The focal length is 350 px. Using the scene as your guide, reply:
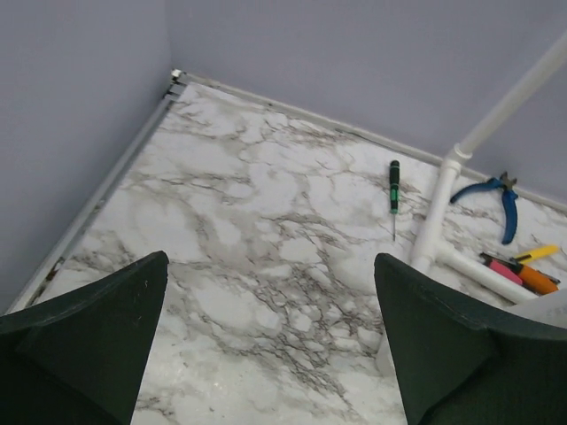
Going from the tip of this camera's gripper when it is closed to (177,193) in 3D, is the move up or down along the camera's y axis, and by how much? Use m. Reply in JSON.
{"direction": "up", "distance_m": 0.052}

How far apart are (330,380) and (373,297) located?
0.123 metres

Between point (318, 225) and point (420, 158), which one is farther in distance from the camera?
point (420, 158)

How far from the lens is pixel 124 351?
0.109 metres

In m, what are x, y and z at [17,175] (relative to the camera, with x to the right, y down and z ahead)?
(-0.281, -0.043, 0.359)

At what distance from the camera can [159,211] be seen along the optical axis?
18.55 inches

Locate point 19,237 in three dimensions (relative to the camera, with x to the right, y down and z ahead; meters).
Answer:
(-0.304, 0.024, 0.391)

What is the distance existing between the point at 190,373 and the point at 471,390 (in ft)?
1.199

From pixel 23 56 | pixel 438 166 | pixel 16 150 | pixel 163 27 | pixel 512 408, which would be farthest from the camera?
pixel 438 166

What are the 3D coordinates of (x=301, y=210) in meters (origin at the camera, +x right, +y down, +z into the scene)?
(0.023, -0.010, 0.518)

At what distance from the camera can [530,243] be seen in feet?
1.891

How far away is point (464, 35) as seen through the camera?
0.466 meters

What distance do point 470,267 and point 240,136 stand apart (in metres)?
0.402

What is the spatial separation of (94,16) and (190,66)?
0.241 m

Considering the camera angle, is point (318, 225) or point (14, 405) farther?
point (318, 225)

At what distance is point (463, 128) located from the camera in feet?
1.869

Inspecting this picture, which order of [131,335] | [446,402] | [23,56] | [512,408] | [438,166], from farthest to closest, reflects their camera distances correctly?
[438,166] > [23,56] > [131,335] > [446,402] > [512,408]

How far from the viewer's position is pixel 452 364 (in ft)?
0.265

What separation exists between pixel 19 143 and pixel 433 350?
0.418 m

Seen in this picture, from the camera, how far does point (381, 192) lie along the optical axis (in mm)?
567

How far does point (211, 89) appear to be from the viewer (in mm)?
612

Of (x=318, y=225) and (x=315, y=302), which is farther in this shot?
(x=318, y=225)

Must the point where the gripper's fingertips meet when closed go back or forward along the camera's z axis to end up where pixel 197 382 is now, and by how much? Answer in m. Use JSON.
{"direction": "forward", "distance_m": 0.227}

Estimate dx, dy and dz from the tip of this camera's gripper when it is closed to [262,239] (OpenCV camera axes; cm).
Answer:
(-2.6, 1.3, 33.2)

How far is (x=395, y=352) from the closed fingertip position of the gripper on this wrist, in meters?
0.060

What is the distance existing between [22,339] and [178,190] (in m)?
0.443

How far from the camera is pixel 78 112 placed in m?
0.420
